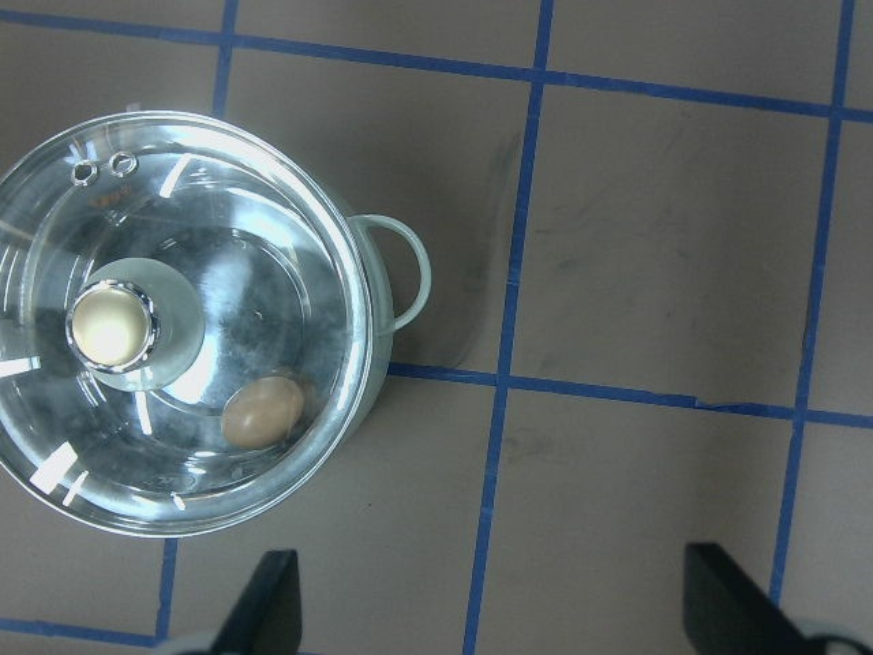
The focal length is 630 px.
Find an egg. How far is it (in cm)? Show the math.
Location: (262, 412)
Endpoints: (222, 433), (303, 393)
Span in the image = √((303 − 222)² + (433 − 393)²) = 90 px
Physical span ≈ 5.6 cm
Depth = focal length × physical span ÷ span in the image = 630 × 5.6 ÷ 90 = 39.2 cm
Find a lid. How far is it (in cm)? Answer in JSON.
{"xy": [186, 328], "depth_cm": 32.1}
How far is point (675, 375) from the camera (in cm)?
49.7
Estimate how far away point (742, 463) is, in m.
0.500
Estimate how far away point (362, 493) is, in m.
0.497
